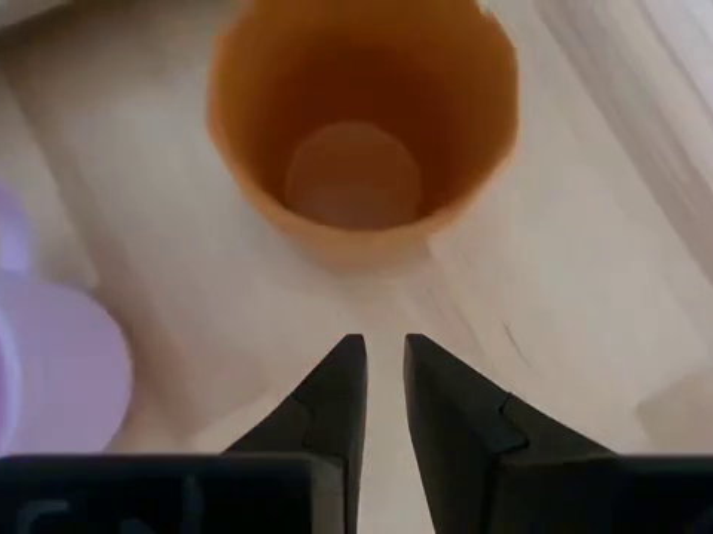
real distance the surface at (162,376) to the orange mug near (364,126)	14.7 centimeters
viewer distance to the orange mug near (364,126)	23.0 centimeters
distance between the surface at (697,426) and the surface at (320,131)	21.9 centimeters
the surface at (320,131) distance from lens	22.9 centimeters
